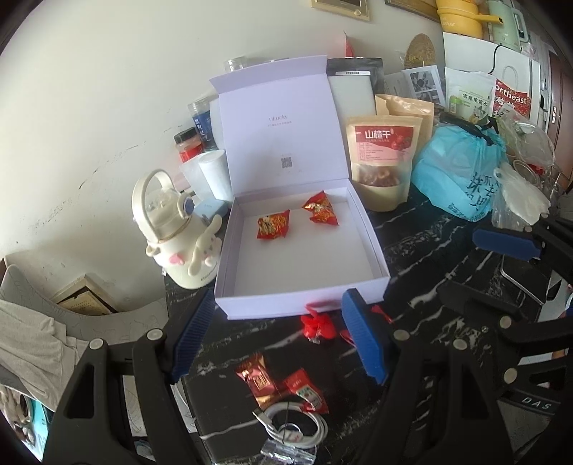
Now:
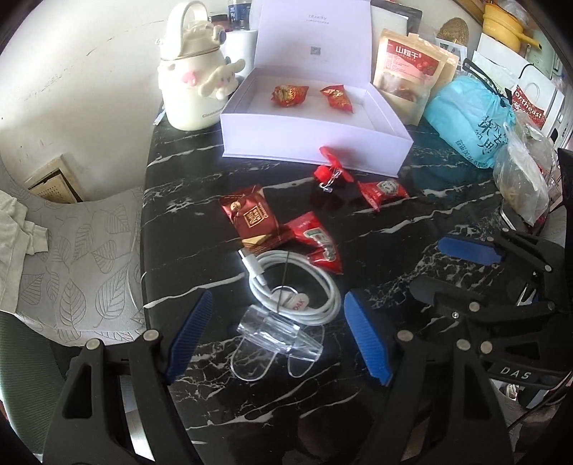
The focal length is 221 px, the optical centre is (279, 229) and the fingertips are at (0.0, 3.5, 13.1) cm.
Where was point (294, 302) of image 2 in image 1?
[293, 437]
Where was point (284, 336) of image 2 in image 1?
[289, 454]
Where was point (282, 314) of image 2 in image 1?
[286, 445]
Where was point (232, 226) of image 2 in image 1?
[248, 386]
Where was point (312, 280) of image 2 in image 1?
[306, 417]
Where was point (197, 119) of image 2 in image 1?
[197, 283]
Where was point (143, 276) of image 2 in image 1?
[195, 419]
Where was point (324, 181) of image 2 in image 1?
[311, 337]
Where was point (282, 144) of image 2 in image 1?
[272, 309]
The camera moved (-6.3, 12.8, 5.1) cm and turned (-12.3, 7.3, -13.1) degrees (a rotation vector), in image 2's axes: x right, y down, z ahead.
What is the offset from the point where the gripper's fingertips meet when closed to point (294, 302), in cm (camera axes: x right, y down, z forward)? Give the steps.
Match in image 1: (293, 437)
Lens distortion: too large to triangulate
Depth ≈ 14.4 cm
Right of the camera ≈ 1.1 cm
Down from the camera ≈ 4.9 cm
From the fingertips = (right, down, depth) - fingertips = (1.1, 4.9, 14.4) - (0.0, 3.5, 13.1) = (1.1, 1.4, 1.3) cm
Between the fingers? maybe
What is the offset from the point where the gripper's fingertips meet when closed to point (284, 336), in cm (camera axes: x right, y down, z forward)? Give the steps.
Match in image 1: (289, 454)
Lens distortion: too large to triangulate
Depth ≈ 13.0 cm
Right of the camera ≈ 0.3 cm
Down from the camera ≈ 6.9 cm
From the fingertips = (right, down, depth) - fingertips = (0.3, 6.9, 13.0) - (0.0, 3.5, 13.1) = (0.3, 3.4, -0.1) cm
Between the fingers? no
